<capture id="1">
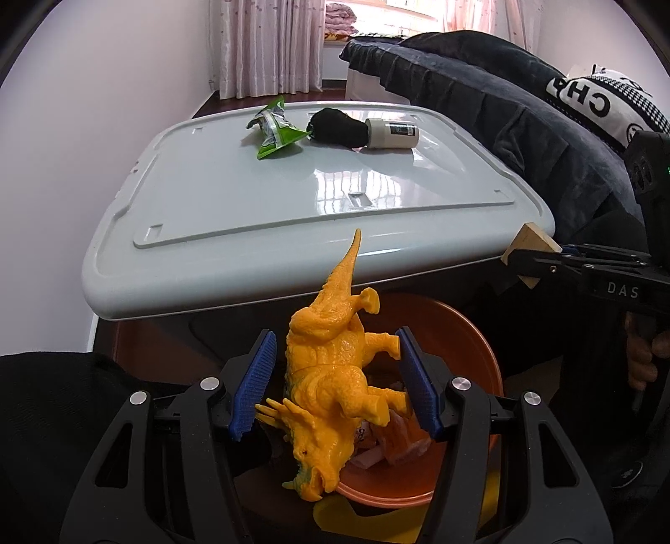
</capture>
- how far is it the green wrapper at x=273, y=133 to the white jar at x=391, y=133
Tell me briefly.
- Roughly 166 mm.
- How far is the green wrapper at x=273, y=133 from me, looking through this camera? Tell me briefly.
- Depth: 306 mm.
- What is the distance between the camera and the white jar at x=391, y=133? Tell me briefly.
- Estimated at 326 mm.
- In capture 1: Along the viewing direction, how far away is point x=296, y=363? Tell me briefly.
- About 94 mm from the camera.
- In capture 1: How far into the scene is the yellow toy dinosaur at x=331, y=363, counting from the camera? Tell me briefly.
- Looks like 91 mm.
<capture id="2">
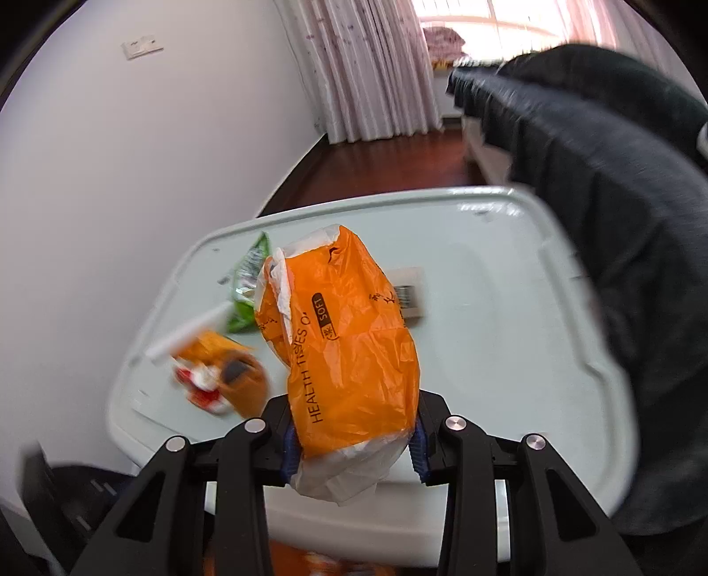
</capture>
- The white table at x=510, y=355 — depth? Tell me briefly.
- Approximately 205 mm.
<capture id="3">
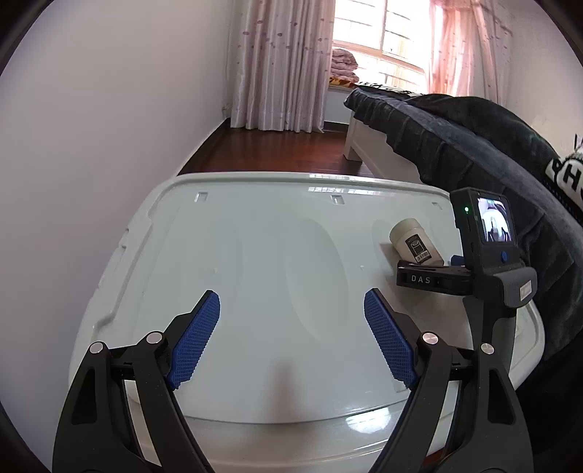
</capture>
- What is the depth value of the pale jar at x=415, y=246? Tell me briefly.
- 239 mm.
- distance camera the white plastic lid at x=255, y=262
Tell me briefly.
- 249 mm or so.
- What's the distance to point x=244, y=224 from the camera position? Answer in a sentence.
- The depth is 296 mm.
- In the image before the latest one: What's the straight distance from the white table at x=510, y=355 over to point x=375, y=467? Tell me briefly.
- Somewhere around 174 mm.
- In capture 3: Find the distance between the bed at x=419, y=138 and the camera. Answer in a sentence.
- I'd estimate 574 mm.
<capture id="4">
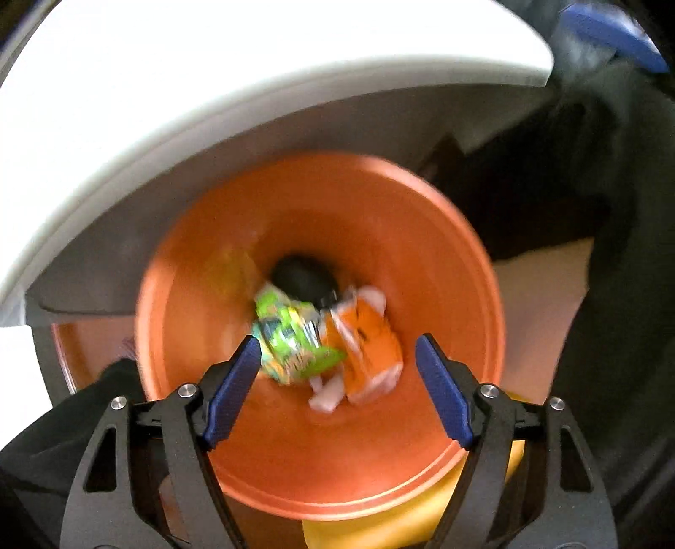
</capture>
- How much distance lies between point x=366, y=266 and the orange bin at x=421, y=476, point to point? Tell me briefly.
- Straight line: 223 mm.
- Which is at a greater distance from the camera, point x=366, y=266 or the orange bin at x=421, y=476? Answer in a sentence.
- Point x=366, y=266 lies farther out.
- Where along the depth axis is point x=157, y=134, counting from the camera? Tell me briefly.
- Approximately 60 mm.
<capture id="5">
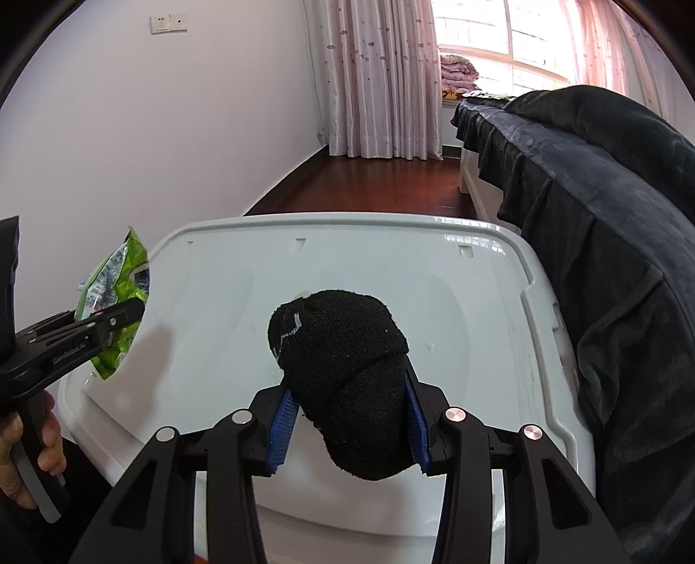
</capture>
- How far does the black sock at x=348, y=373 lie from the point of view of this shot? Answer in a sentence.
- The camera is 86 mm from the black sock at x=348, y=373.
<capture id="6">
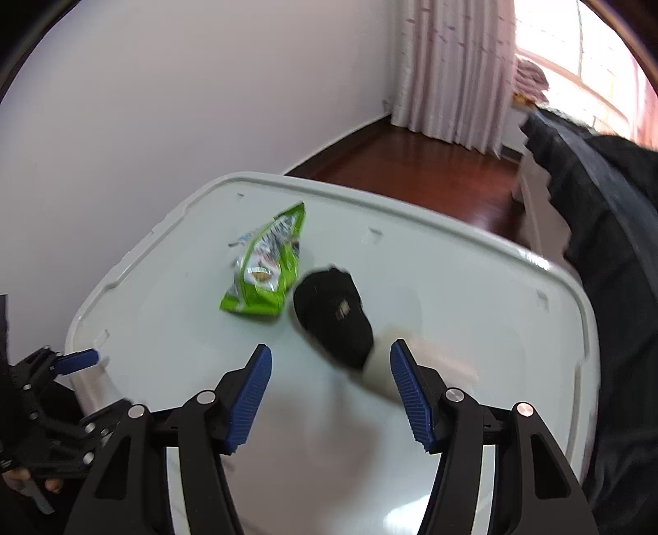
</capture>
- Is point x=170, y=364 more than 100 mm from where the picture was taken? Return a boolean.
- True
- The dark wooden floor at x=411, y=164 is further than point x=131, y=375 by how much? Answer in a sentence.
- Depth difference is 1003 mm.
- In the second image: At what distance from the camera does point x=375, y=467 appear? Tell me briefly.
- 84 mm from the camera.
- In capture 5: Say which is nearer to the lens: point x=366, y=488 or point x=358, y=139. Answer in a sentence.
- Point x=366, y=488 is closest.
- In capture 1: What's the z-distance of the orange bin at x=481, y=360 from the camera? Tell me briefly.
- Close to 259 mm.
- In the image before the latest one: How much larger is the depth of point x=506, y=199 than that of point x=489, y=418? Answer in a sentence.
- It's 227 mm deeper.
